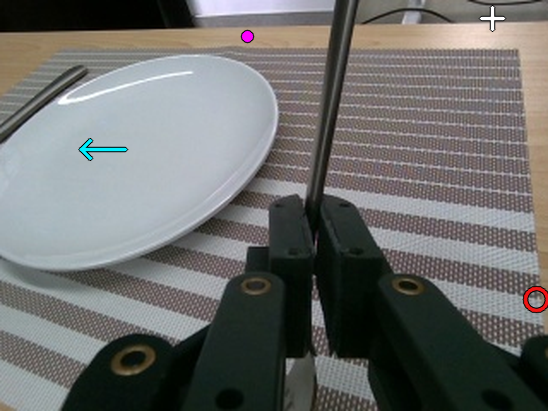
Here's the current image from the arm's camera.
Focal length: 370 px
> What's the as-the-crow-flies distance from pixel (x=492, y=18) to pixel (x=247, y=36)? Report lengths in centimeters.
150.7 cm
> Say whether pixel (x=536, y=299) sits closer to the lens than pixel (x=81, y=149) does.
Yes
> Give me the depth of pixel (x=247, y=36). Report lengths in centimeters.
34.0 cm
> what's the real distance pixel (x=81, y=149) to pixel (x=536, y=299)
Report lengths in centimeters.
27.9 cm
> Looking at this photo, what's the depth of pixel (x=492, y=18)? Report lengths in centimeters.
142.6 cm
